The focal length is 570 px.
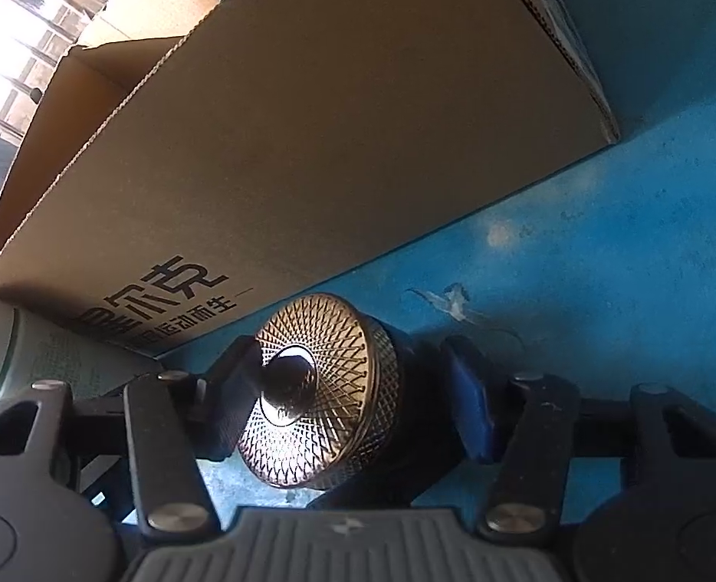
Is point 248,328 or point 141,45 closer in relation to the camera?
point 248,328

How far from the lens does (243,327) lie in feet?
0.88

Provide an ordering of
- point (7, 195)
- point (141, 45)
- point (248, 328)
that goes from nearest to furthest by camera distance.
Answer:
point (248, 328)
point (7, 195)
point (141, 45)

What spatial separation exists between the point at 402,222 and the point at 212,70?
0.295ft

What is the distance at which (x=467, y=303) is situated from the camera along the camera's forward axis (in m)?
0.19

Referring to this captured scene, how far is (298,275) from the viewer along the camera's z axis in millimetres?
233

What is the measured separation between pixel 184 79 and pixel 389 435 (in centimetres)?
10.3

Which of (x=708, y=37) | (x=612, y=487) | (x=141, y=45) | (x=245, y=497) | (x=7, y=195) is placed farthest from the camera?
(x=141, y=45)

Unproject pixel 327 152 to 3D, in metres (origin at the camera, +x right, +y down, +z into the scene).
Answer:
(-0.009, -0.041, 0.164)

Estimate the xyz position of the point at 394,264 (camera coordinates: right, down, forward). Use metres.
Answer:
(0.014, -0.010, 0.215)

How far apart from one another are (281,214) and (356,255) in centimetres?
3.9

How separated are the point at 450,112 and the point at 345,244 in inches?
2.96

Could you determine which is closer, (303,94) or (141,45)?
(303,94)

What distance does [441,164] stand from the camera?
6.74 inches

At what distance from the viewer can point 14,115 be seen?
56.06 inches

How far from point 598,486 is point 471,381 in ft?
0.17

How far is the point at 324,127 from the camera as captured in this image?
15.5 cm

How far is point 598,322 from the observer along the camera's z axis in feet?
0.50

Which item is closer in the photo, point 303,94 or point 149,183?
point 303,94

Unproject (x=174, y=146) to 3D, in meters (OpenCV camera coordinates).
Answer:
(-0.054, -0.042, 0.158)

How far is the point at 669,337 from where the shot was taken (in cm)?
13.5

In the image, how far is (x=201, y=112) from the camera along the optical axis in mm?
147
